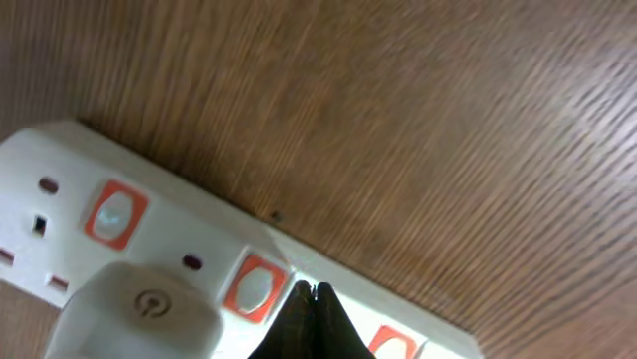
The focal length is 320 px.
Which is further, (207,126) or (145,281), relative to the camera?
(207,126)

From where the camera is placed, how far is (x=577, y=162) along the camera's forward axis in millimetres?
109

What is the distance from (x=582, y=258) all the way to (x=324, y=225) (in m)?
0.097

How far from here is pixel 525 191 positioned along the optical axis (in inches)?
4.50

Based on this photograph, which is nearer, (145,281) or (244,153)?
(145,281)

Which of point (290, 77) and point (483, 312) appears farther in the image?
point (483, 312)

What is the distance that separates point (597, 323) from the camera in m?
0.128

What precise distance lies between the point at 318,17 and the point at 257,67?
0.086ft

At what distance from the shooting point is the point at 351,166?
0.120 meters

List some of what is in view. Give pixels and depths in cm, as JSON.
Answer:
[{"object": "white plug", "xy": [139, 309], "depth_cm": 8.8}, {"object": "red switch", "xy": [252, 287], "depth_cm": 11.3}]

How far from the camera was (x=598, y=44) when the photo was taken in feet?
0.317

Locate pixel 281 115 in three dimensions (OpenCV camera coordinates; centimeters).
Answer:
(-1.2, -2.3, 11.7)

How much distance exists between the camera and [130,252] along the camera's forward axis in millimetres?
113

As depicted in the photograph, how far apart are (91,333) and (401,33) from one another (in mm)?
124

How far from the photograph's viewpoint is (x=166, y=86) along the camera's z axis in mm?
119

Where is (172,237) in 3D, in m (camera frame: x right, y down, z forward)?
(-0.050, 0.021, 0.112)

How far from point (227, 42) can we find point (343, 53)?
0.040 m

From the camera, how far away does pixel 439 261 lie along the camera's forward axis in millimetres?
128
